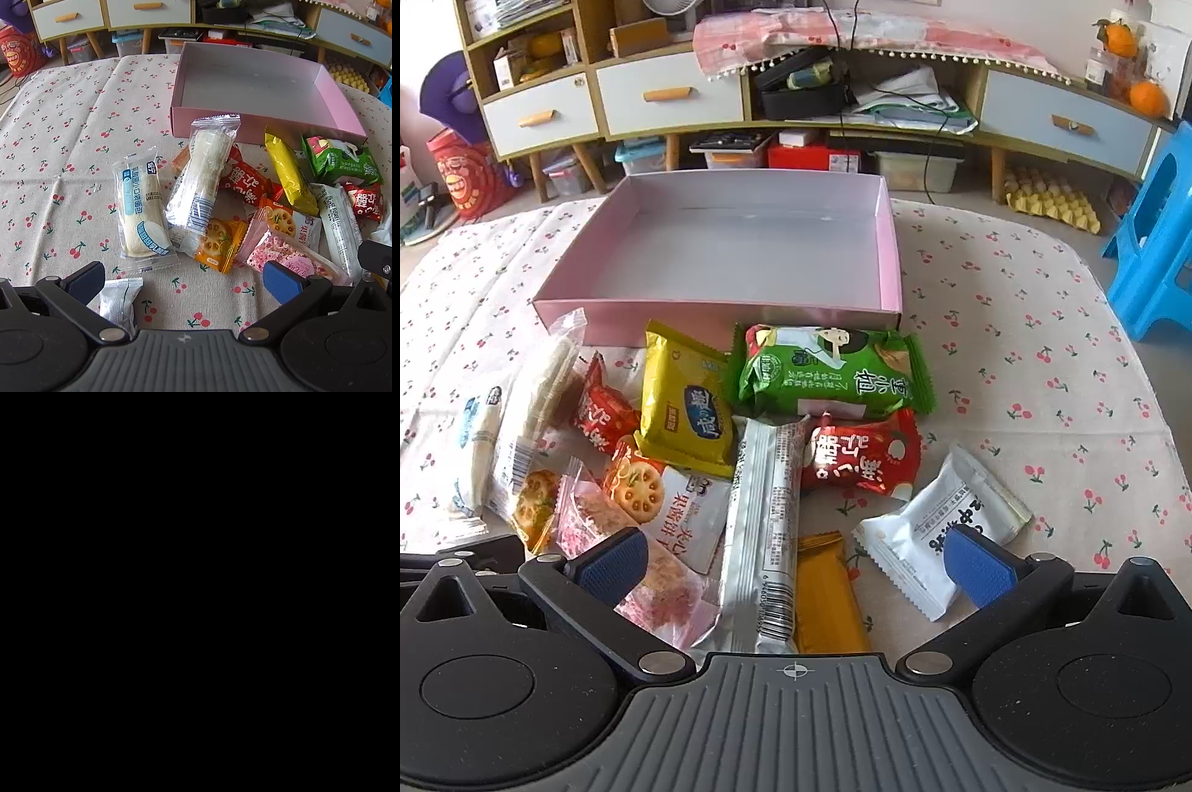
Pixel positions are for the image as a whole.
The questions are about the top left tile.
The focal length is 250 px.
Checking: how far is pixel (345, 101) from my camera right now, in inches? 11.9 inches.
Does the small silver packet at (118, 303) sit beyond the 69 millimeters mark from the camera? Yes.
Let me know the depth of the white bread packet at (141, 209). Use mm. 209 millimeters.
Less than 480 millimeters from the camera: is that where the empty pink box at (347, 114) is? Yes.
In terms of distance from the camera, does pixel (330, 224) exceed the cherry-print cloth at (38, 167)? No.
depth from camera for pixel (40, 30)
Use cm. 81.5 centimeters.
